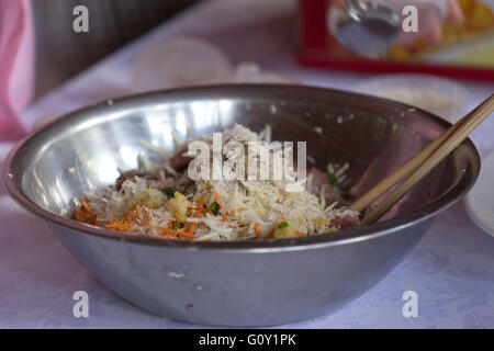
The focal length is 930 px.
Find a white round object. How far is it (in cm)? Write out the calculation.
Pixel: (420, 92)
Edges: (360, 82), (466, 102)
Span in pixels = sqrt((466 - 360)**2 + (102 - 82)**2) = 108 px
Real span ~ 10.4 cm
Distance from the camera = focal length * real span / span in pixels = 930 * 10.4 / 108 = 89.6 cm
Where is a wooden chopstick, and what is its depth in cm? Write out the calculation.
Pixel: (405, 168)
Edges: (354, 210), (479, 108)
Span in pixels = sqrt((479 - 354)**2 + (210 - 108)**2) = 161 px
Real span ~ 11.4 cm
Distance from the camera = focal length * real span / span in pixels = 930 * 11.4 / 161 = 65.9 cm
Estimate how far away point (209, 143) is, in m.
0.663
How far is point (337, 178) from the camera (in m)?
0.741
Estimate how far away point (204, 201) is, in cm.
62.2
